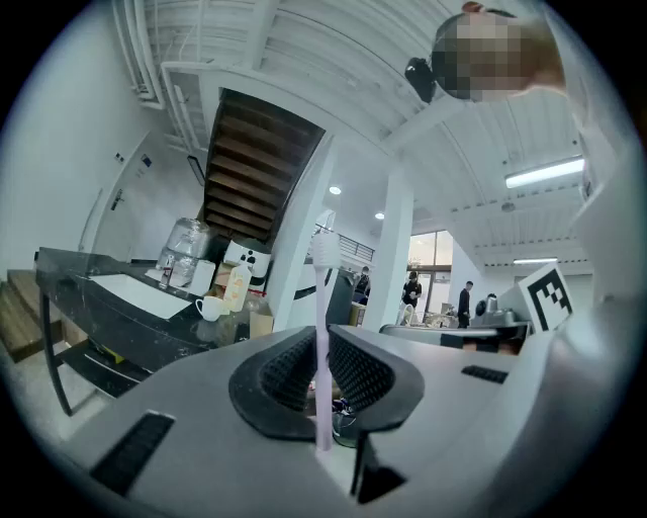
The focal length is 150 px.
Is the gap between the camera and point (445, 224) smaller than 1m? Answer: No
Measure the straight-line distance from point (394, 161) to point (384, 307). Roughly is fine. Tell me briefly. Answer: As the crow flies, point (394, 161) to point (384, 307) is 1.7m.
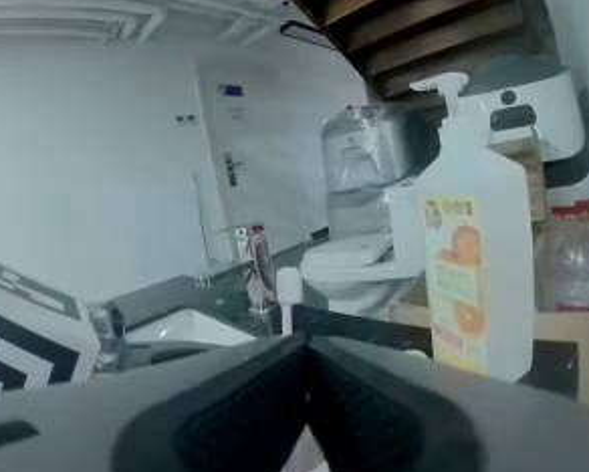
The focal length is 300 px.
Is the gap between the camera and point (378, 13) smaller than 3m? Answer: Yes
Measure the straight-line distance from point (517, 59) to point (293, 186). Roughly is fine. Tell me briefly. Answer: As the crow flies, point (517, 59) to point (293, 186) is 2.6m.
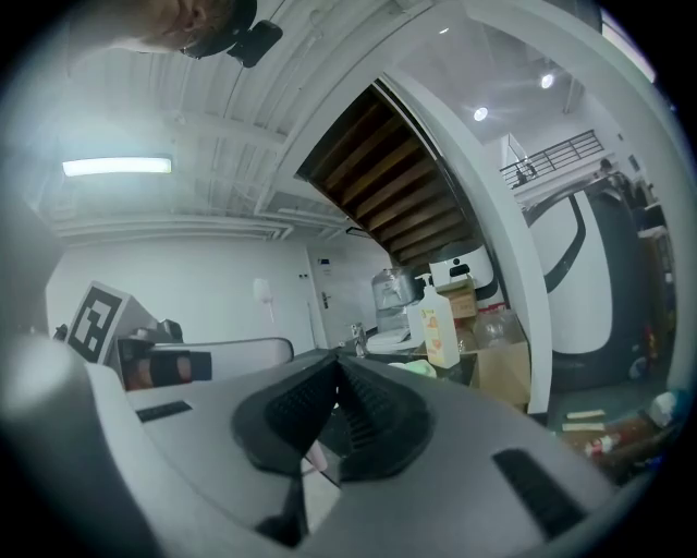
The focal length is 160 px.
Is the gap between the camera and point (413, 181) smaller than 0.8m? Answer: No
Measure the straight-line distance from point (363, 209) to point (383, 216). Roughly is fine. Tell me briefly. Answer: As the crow flies, point (363, 209) to point (383, 216) is 0.3m.
